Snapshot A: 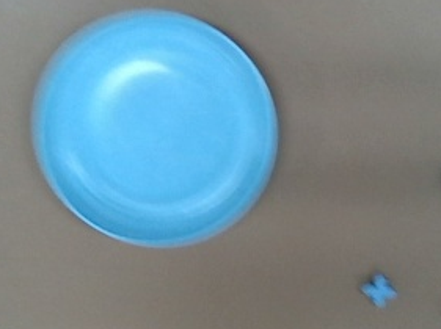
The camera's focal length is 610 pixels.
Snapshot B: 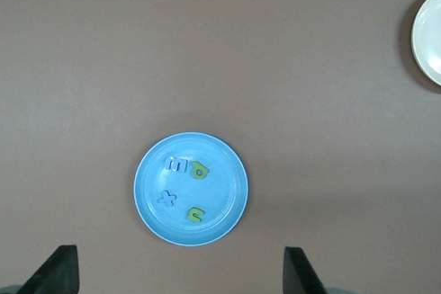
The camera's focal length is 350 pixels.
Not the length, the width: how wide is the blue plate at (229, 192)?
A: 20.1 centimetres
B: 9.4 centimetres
A: 20.1 centimetres
